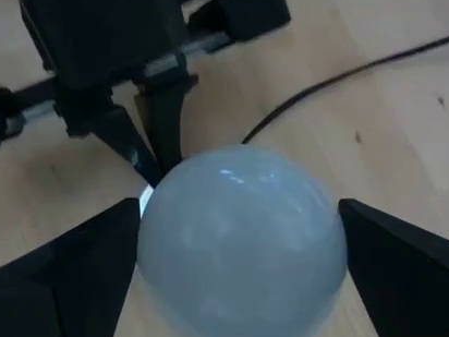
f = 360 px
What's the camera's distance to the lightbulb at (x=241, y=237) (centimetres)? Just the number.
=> 8.9
